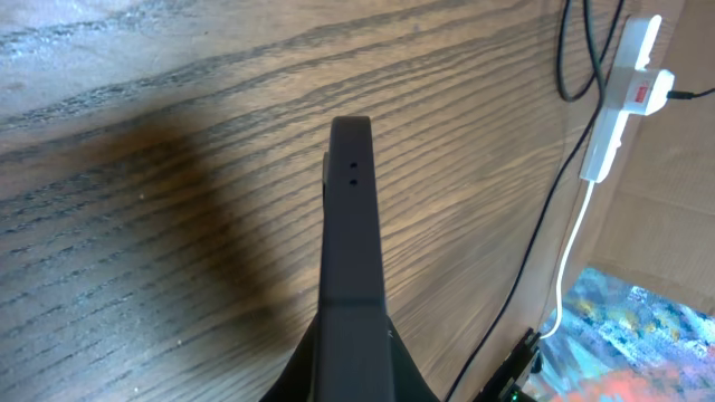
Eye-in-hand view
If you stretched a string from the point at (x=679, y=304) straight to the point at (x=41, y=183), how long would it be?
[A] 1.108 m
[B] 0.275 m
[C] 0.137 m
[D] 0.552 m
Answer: [A]
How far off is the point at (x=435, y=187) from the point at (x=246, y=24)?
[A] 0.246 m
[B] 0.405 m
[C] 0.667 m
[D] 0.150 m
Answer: [D]
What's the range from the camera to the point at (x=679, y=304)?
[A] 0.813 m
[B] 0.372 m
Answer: [A]
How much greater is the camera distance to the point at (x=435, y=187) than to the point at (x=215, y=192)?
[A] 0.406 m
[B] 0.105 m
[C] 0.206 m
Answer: [B]
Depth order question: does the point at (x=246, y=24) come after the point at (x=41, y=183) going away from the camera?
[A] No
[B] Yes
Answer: [B]
